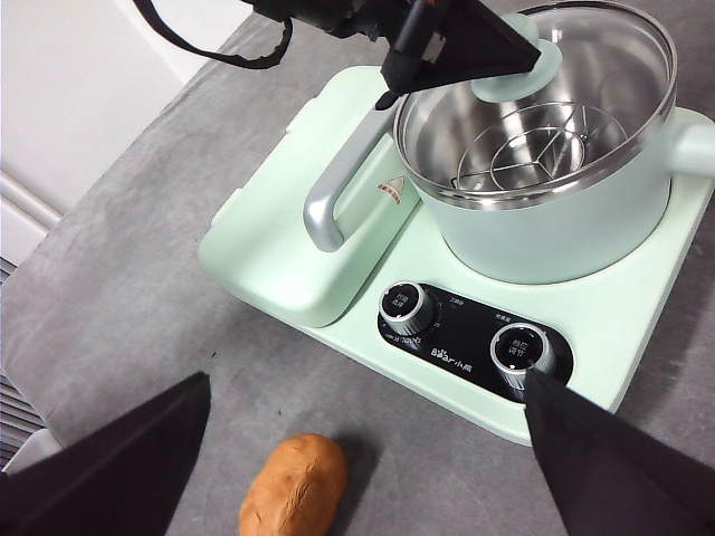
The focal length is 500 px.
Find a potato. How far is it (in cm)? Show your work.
Location: (294, 496)
Opposite edges: (251, 484), (345, 484)
Size in pixels = 345 - 251 = 94 px
Real size ≈ 6.3 cm
Distance = focal length × real size / size in pixels = 500 × 6.3 / 94 = 33.5 cm
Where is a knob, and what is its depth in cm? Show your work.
Location: (406, 304)
Opposite edges: (389, 286), (422, 328)
Size in pixels = √((422 - 389)² + (328 - 286)²) = 53 px
Real size ≈ 3.7 cm
Distance = focal length × real size / size in pixels = 500 × 3.7 / 53 = 34.9 cm
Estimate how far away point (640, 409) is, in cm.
30.9
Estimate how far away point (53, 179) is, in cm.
139.2
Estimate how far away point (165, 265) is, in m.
0.620
